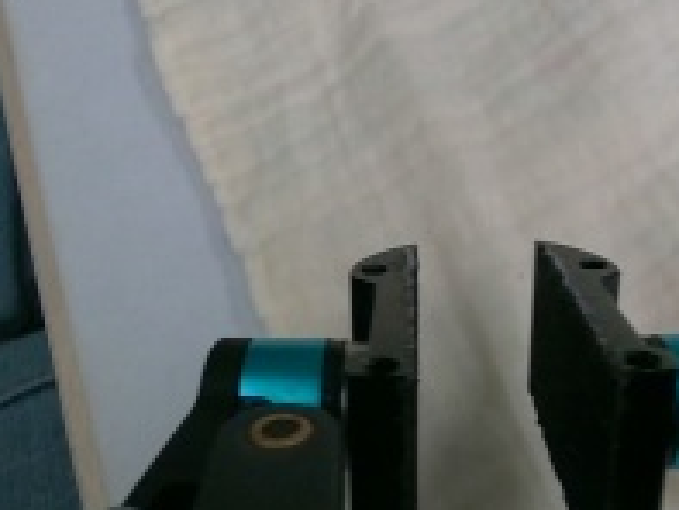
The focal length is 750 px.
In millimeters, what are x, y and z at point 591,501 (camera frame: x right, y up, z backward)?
(27, -26, -77)

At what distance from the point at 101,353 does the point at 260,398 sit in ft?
0.228

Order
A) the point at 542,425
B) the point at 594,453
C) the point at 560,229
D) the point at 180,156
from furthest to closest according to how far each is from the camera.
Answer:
the point at 180,156 > the point at 560,229 > the point at 542,425 > the point at 594,453

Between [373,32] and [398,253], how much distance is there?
0.083m

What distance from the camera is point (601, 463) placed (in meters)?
0.074

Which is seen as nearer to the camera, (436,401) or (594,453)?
(594,453)

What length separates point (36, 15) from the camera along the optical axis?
18.6 centimetres

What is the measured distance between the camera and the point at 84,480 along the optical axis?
0.423ft

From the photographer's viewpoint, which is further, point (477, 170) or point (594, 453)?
point (477, 170)

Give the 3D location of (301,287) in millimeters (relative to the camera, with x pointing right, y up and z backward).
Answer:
(-7, -6, -138)

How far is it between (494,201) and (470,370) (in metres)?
0.034

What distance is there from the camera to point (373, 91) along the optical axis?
15.6 cm

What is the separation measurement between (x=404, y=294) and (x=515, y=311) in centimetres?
4.7

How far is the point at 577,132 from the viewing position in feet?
0.469

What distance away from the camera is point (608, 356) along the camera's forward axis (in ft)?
0.239

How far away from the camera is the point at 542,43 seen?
155mm

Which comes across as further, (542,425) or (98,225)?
(98,225)

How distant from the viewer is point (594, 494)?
0.251 ft

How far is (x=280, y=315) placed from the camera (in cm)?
13.6

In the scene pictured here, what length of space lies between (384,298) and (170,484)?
30mm

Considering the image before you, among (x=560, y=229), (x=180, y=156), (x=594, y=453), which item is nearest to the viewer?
(x=594, y=453)

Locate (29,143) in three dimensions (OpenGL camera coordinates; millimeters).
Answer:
(-66, 24, -167)

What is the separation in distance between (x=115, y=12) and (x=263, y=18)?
0.121 feet
